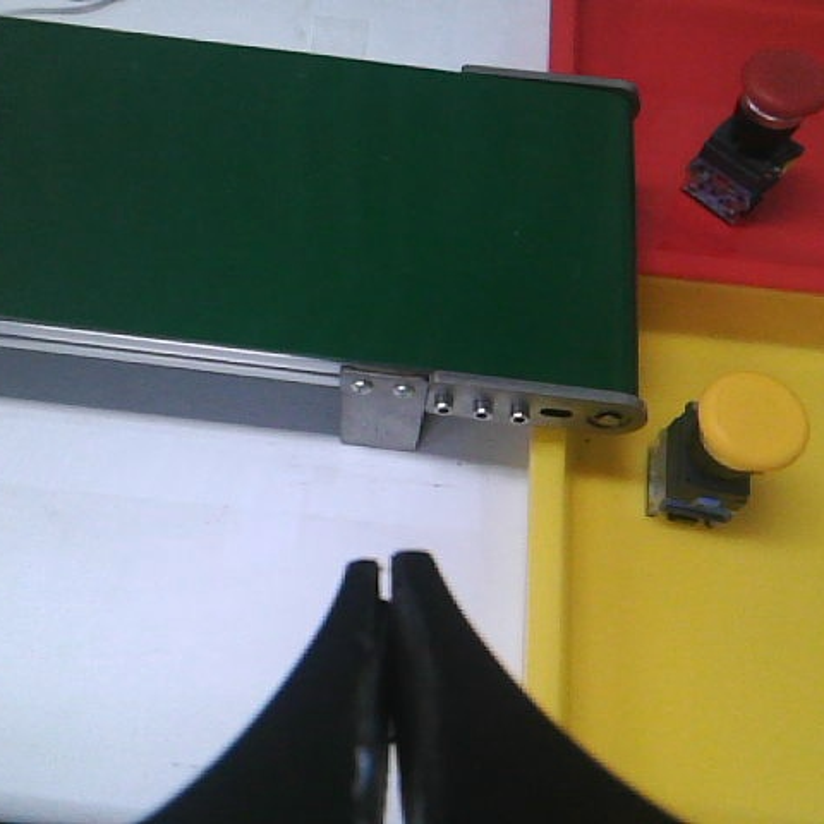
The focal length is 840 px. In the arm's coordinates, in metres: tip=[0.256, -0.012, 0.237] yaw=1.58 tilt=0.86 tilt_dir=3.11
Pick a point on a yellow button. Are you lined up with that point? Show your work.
Yellow button: pixel (752, 419)
Spot straight below the gripper: (374, 771)
Offset right in the picture: about 0.131 m
Offset up in the picture: about 0.106 m
Picture right, in the arm's axes = (cos(yaw), sin(yaw)) = (cos(1.58), sin(1.58)) = (-0.009, 1.000)
Picture up, in the arm's axes = (-sin(yaw), cos(yaw)) = (-1.000, -0.009)
Move = offset right * picture right + offset up * picture up = 0.131 * (-0.009, 1.000) + 0.106 * (-1.000, -0.009) = (-0.107, 0.130) m
Goal = tip + move = (0.256, -0.012) + (-0.107, 0.130) = (0.149, 0.118) m
Distance to move = sqrt((-0.107)^2 + 0.130^2) = 0.168 m
Lined up (within 0.02 m)? 0.168 >= 0.02, so no
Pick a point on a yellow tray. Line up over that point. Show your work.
Yellow tray: pixel (744, 665)
Spot straight below the gripper: (374, 771)
Offset right in the picture: about 0.144 m
Offset up in the picture: about 0.038 m
Picture right, in the arm's axes = (cos(yaw), sin(yaw)) = (cos(1.58), sin(1.58)) = (-0.009, 1.000)
Picture up, in the arm's axes = (-sin(yaw), cos(yaw)) = (-1.000, -0.009)
Move = offset right * picture right + offset up * picture up = 0.144 * (-0.009, 1.000) + 0.038 * (-1.000, -0.009) = (-0.039, 0.144) m
Goal = tip + move = (0.256, -0.012) + (-0.039, 0.144) = (0.217, 0.132) m
Distance to move = sqrt((-0.039)^2 + 0.144^2) = 0.149 m
Lined up already (within 0.02 m)? 0.149 >= 0.02, so no
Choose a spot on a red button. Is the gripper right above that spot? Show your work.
Red button: pixel (787, 84)
Spot straight below the gripper: (374, 771)
Offset right in the picture: about 0.177 m
Offset up in the picture: about 0.263 m
Picture right, in the arm's axes = (cos(yaw), sin(yaw)) = (cos(1.58), sin(1.58)) = (-0.009, 1.000)
Picture up, in the arm's axes = (-sin(yaw), cos(yaw)) = (-1.000, -0.009)
Move = offset right * picture right + offset up * picture up = 0.177 * (-0.009, 1.000) + 0.263 * (-1.000, -0.009) = (-0.265, 0.175) m
Goal = tip + move = (0.256, -0.012) + (-0.265, 0.175) = (-0.009, 0.163) m
Distance to move = sqrt((-0.265)^2 + 0.175^2) = 0.318 m
Lined up (within 0.02 m)? 0.318 >= 0.02, so no
